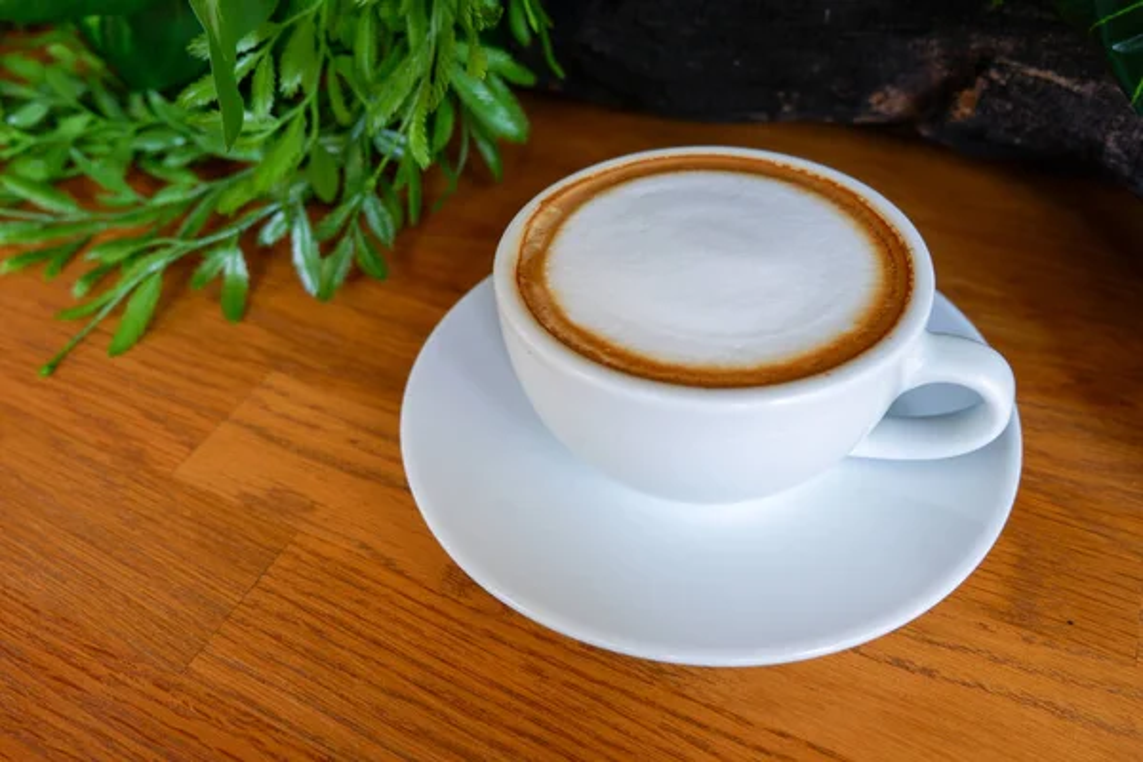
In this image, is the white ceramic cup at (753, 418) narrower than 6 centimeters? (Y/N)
N
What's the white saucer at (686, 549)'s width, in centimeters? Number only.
13.8
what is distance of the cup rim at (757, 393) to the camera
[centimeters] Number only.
33.2
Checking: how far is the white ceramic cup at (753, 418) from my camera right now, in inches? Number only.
13.1
